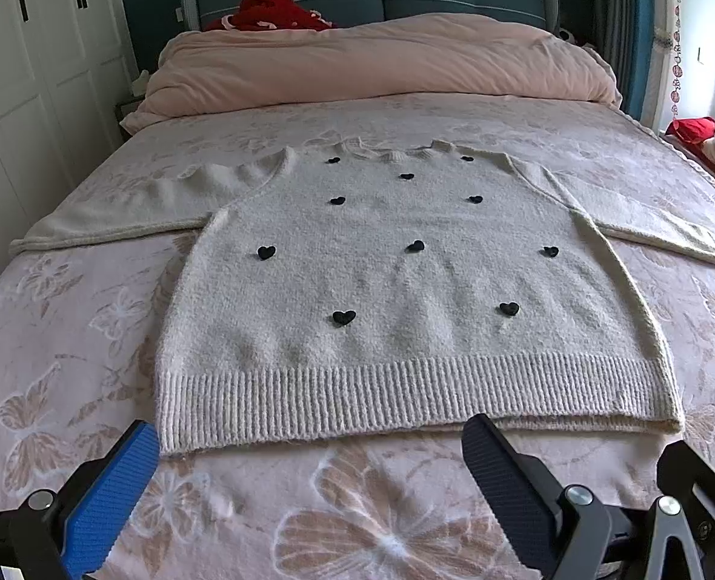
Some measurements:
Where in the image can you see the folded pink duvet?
x=382, y=69
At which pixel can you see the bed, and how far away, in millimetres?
x=370, y=535, 204 millimeters
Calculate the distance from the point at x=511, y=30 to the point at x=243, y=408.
About 1682 millimeters
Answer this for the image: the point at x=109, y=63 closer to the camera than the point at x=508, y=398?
Nope
